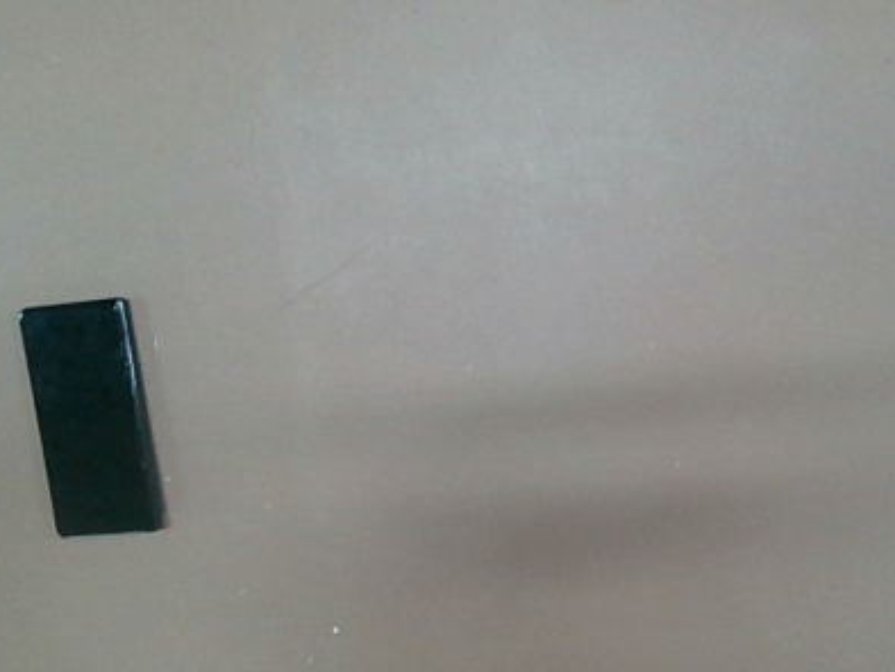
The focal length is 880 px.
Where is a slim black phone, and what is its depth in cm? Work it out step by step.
Pixel: (78, 343)
Endpoints: (72, 304), (113, 532)
Size in the image = √((113 - 72)² + (532 - 304)²) = 232 px
Actual size ≈ 15.6 cm
Distance from the camera = focal length × actual size / size in the image = 880 × 15.6 / 232 = 59.2 cm
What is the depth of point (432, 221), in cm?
55.5
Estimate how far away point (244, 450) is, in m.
0.587
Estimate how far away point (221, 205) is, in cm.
56.0
